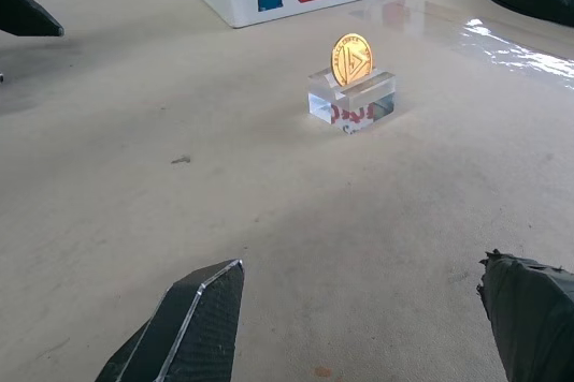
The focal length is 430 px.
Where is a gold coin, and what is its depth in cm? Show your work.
Pixel: (353, 59)
Endpoints: (341, 38), (359, 77)
Size in the image = √((359 - 341)² + (77 - 38)²) = 43 px
Real size ≈ 2.0 cm
Depth = focal length · real size / size in the image = 430 · 2.0 / 43 = 20.0 cm
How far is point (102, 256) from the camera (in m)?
0.151
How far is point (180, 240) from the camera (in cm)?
15.5
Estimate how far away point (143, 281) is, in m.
0.142
